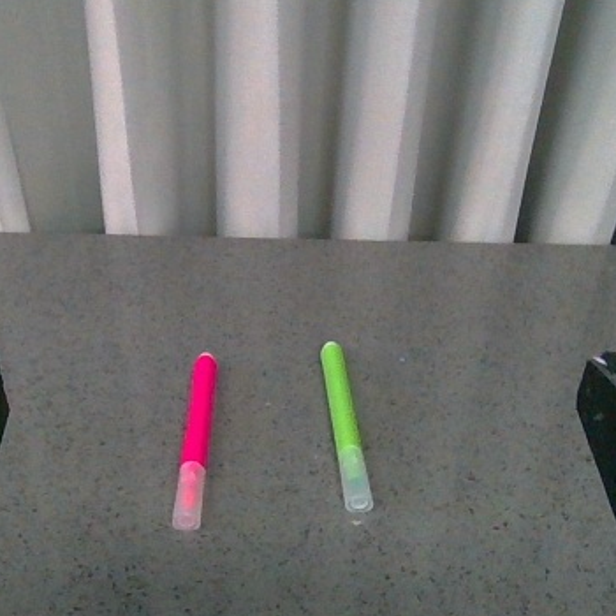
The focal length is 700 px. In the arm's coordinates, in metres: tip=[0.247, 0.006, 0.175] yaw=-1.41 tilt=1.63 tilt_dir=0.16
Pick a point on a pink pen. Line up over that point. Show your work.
Pink pen: pixel (194, 437)
Spot straight below the gripper: below the picture
Offset right in the picture ≈ -0.033 m
Offset up in the picture ≈ 0.240 m
Picture right, in the arm's axes = (cos(yaw), sin(yaw)) = (cos(-1.41), sin(-1.41)) = (0.160, -0.987)
Picture up, in the arm's axes = (-sin(yaw), cos(yaw)) = (0.987, 0.160)
Move = offset right · picture right + offset up · picture up = -0.033 · (0.160, -0.987) + 0.240 · (0.987, 0.160) = (0.232, 0.071) m
Goal = tip + move = (0.247, 0.006) + (0.232, 0.071) = (0.479, 0.077) m
Distance to move = √(0.232² + 0.071²) = 0.243 m
Lined up already (within 0.02 m)? 0.243 ≥ 0.02, so no
